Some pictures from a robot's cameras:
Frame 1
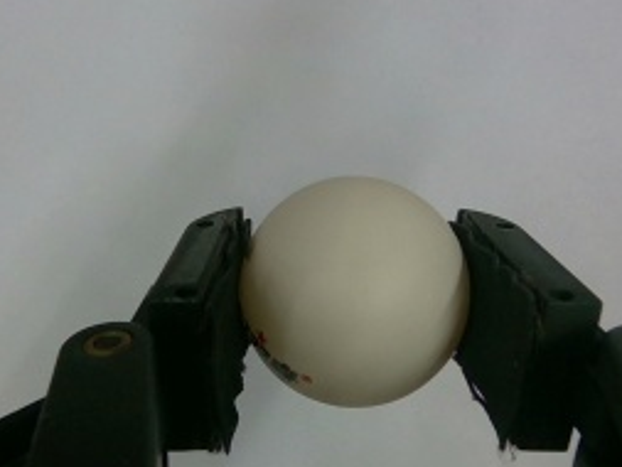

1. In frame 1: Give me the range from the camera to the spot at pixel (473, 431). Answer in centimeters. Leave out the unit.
21.4
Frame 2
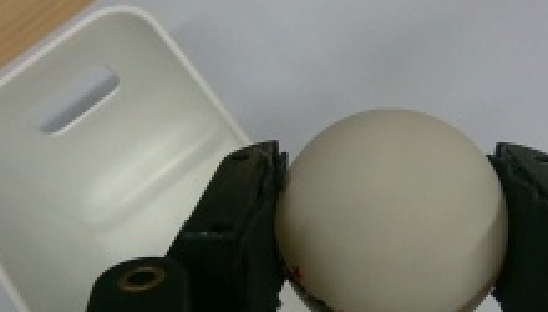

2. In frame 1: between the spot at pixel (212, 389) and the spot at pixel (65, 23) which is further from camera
spot at pixel (65, 23)
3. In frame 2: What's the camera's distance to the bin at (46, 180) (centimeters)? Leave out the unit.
26.7
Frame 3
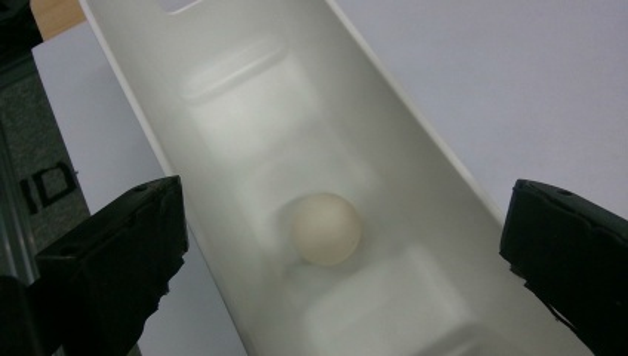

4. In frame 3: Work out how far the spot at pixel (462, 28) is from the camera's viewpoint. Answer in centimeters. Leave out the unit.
23.6
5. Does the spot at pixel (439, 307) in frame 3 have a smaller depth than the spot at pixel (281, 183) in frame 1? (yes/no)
yes
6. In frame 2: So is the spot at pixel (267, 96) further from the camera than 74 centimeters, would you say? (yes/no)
no
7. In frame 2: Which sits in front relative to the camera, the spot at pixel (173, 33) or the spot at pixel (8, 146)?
spot at pixel (8, 146)
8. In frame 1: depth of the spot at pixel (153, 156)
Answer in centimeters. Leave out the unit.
24.1
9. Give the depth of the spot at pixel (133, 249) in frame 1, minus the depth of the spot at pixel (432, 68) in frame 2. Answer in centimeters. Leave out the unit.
-4.7
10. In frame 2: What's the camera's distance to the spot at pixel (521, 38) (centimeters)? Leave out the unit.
27.7
